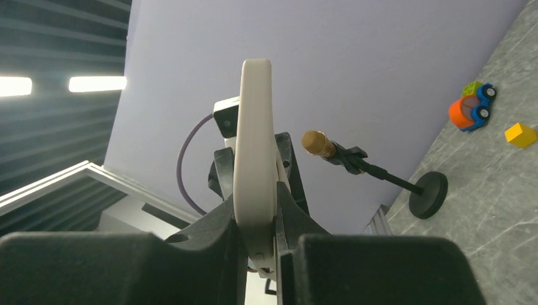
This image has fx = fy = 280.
The toy car at pixel column 469, row 110 is roughly 6.2 cm across.
The depth at the toy car at pixel column 469, row 110 is 53.6 cm.
At full length, the toy car at pixel column 469, row 110 measures close to 10.2 cm.
The toy car at pixel column 469, row 110 and the yellow block at pixel column 520, row 135 are 14.2 cm apart.
